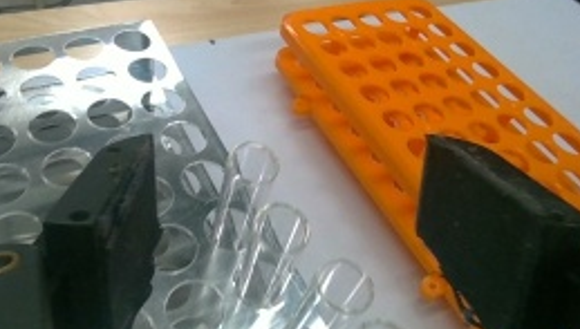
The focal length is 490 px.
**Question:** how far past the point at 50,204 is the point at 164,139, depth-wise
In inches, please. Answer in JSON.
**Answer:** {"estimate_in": 1.2}

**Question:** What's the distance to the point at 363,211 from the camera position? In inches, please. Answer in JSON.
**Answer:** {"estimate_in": 11.3}

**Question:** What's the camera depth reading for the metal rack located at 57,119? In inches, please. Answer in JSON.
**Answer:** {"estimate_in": 7.4}

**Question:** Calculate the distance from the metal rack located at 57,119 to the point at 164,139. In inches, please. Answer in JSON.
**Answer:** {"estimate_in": 1.8}

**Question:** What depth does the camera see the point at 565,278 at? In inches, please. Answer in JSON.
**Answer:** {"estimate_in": 3.1}

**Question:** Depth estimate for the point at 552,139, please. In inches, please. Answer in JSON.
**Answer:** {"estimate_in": 11.4}

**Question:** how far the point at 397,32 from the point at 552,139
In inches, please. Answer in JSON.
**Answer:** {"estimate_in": 4.5}

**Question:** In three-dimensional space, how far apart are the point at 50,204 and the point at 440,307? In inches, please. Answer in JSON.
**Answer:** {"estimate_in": 7.6}

